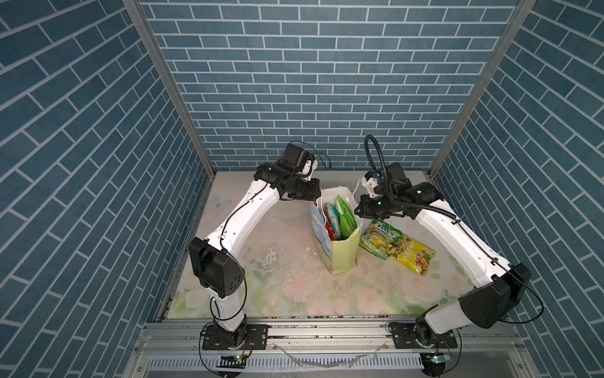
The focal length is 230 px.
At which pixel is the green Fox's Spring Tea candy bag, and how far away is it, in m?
(378, 240), 0.940 m
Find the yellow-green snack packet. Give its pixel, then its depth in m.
(405, 250), 0.913 m
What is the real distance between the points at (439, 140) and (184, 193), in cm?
121.4
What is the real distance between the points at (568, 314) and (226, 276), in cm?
87.4
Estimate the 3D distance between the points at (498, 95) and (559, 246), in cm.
53.6
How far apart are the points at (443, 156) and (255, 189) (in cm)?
104.3
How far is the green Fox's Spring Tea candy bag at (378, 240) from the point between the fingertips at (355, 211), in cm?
24.3
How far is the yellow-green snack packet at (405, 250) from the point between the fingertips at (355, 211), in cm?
31.0
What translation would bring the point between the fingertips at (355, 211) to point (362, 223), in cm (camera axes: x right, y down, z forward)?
1.6, 3.2, -4.8
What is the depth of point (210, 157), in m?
1.199
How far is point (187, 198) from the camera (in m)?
1.048
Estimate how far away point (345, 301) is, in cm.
83.0
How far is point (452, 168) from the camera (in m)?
1.112
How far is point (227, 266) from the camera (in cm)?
44.8
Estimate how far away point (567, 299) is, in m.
0.609
